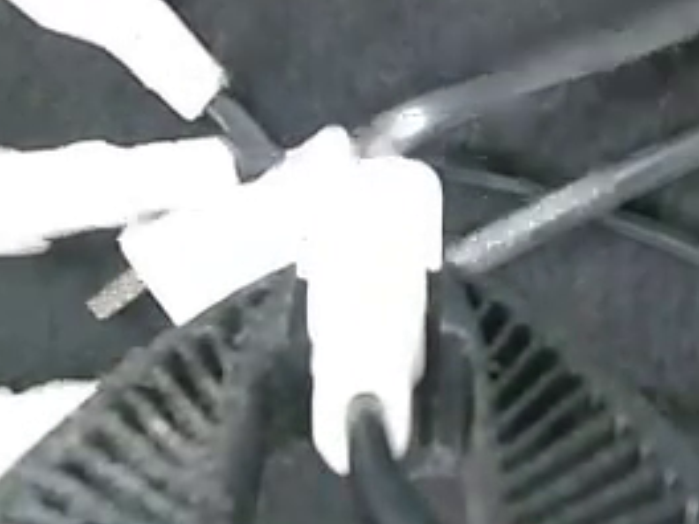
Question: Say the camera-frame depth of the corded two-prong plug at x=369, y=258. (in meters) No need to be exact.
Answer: 0.12 meters

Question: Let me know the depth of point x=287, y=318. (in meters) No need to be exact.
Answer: 0.12 meters

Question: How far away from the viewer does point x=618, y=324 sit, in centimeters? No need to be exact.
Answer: 18 centimeters

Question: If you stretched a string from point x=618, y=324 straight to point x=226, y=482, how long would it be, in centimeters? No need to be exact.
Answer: 10 centimeters

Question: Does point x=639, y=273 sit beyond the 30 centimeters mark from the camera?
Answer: nope

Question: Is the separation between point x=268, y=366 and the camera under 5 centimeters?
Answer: nope

